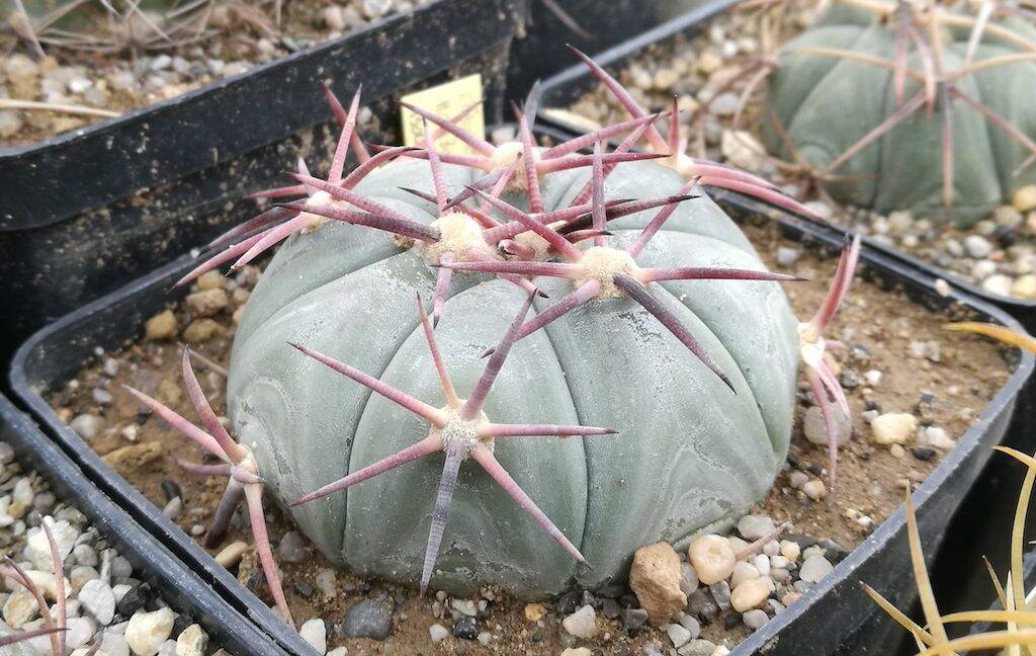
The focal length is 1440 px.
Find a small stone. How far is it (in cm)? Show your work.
Position in the image: (658, 581)
Opposite edges: (652, 544), (664, 621)
Size in pixels = √((664 − 652)² + (621 − 544)²) = 78 px
True size ≈ 1.0 cm
Depth = focal length × true size / size in pixels = 1440 × 1.0 / 78 = 18.5 cm
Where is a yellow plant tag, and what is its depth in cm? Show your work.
Position in the image: (445, 108)
Opposite edges: (403, 132), (481, 96)
Size in pixels = √((481 − 403)² + (132 − 96)²) = 86 px
True size ≈ 1.7 cm
Depth = focal length × true size / size in pixels = 1440 × 1.7 / 86 = 28.5 cm
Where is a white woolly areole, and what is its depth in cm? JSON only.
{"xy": [457, 238], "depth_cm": 18.6}
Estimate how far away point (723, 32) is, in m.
0.36
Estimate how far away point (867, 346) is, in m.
0.25
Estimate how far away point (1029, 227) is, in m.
0.28
